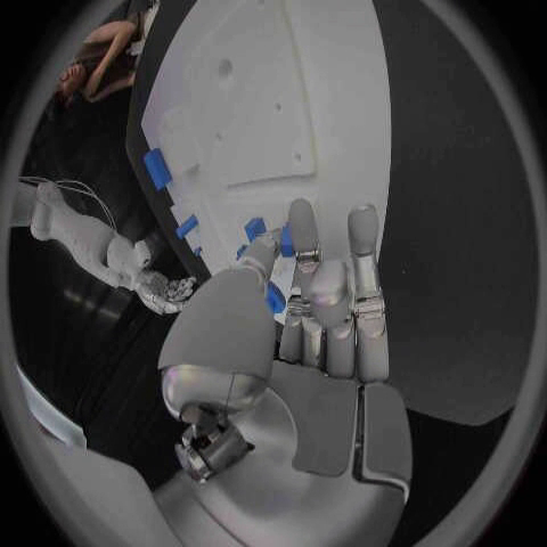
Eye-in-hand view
1. Distance of the surface at (272, 103) from the lens (cm)?
7.9cm
2. does the surface at (166, 217) sit further than 100cm away from the lens
True or false?
false
3. How far apart, point to point, are the surface at (370, 138) and the surface at (333, 144) (cm)?
2.4cm
4. Camera distance of the surface at (333, 144) (cm)?
8.2cm
5. Estimate depth: the surface at (344, 235). Report lengths in cm.
11.6cm
6. Which lies at the greater depth: the surface at (250, 184) or the surface at (350, 149)?
the surface at (250, 184)
7. The surface at (370, 138) is how far from the camera (cm)?
6.6cm
